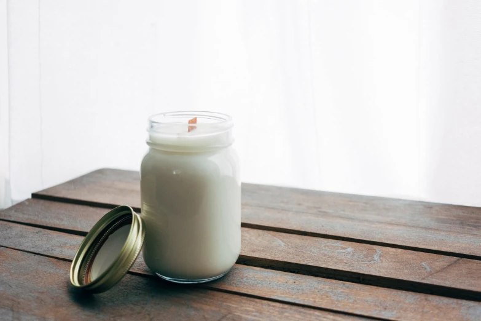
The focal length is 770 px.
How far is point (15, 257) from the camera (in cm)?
67.3
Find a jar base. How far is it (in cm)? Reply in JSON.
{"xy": [190, 281], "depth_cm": 62.4}
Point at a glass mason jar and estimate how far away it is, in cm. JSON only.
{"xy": [191, 197], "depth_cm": 59.7}
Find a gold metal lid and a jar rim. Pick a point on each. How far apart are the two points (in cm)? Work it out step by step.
Gold metal lid: pixel (108, 250), depth: about 64.0 cm
Jar rim: pixel (190, 131), depth: about 60.6 cm
Offset across the image: about 12.0 cm
Depth offset = 64.0 - 60.6 = 3.4 cm
Total distance = sqrt(offset across the image^2 + depth offset^2) = sqrt(12.0^2 + 3.4^2) = 12.5 cm
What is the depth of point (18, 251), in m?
0.688
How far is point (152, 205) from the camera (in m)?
0.614
